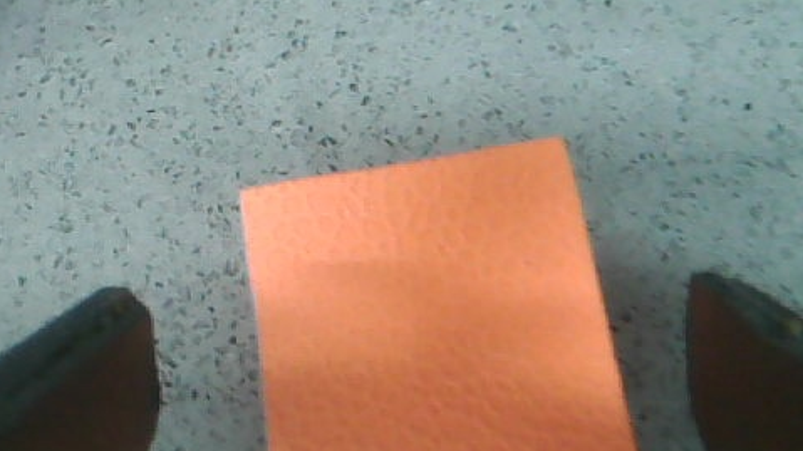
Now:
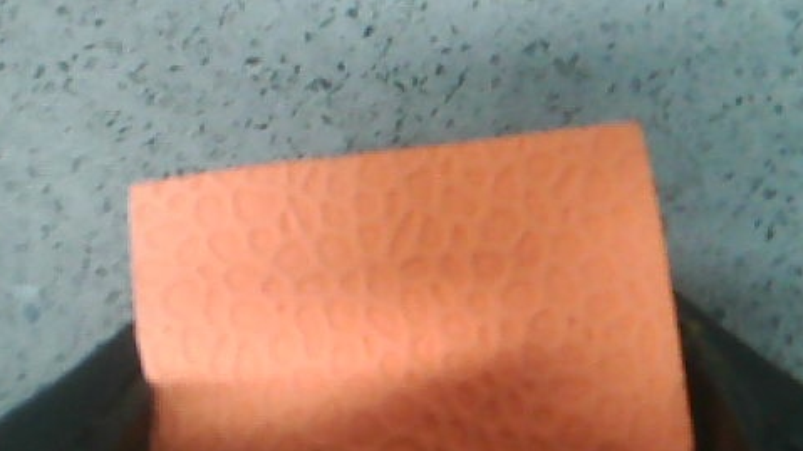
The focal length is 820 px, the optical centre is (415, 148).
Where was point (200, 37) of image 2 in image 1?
[236, 104]
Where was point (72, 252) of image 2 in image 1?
[138, 268]
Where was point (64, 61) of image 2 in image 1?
[131, 121]
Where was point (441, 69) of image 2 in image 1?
[421, 130]
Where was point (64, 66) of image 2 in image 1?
[131, 125]
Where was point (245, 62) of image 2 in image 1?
[271, 124]
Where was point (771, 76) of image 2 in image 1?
[666, 138]
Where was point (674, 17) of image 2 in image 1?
[595, 93]
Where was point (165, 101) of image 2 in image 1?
[209, 153]
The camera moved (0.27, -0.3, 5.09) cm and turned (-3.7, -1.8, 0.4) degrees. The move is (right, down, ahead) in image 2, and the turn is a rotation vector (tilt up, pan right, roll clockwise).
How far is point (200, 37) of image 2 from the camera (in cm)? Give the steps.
Same point in image 1: (236, 104)
Lens distortion: small
With the camera's turn undone = (236, 104) rotated by (3.7, 1.8, -0.4) degrees = (261, 52)
Parallax in x = 261 - 200 = 61 px
Pixels from centre = 261 - 415 = -154 px
Depth = (focal length · move right - pixels from centre · move ahead) / parallax = (820 · 0.27 - (-154) · 5.09) / 61 = (221.4 - (-783.86)) / 61 = 1005.26 / 61 = 16.5 cm
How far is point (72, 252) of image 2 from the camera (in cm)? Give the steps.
Same point in image 1: (138, 268)
Lens distortion: small
With the camera's turn undone = (138, 268) rotated by (3.7, 1.8, -0.4) degrees = (169, 215)
Parallax in x = 169 - 72 = 97 px
Pixels from centre = 169 - 415 = -246 px
Depth = (focal length · move right - pixels from centre · move ahead) / parallax = (820 · 0.27 - (-246) · 5.09) / 97 = (221.4 - (-1252.14)) / 97 = 1473.54 / 97 = 15.2 cm
